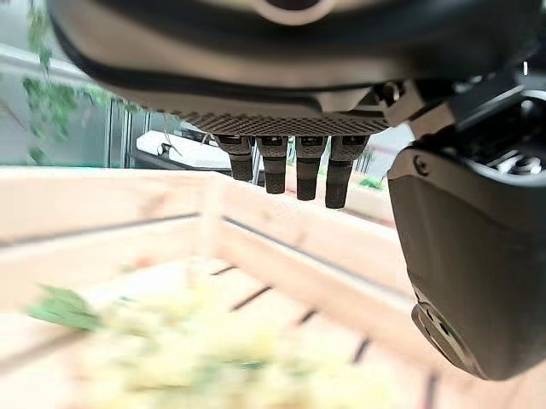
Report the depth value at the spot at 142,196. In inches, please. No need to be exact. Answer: 13 inches
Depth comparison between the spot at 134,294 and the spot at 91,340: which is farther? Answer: the spot at 134,294
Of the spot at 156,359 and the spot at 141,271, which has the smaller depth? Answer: the spot at 156,359
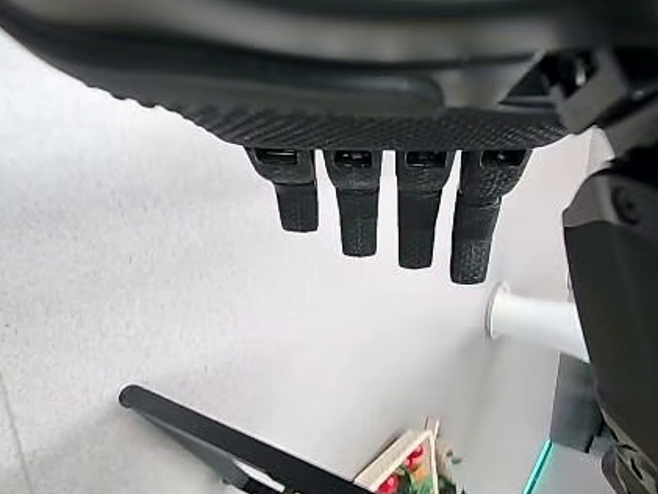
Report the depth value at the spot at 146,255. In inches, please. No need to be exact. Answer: 26 inches
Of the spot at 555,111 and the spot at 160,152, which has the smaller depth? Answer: the spot at 555,111
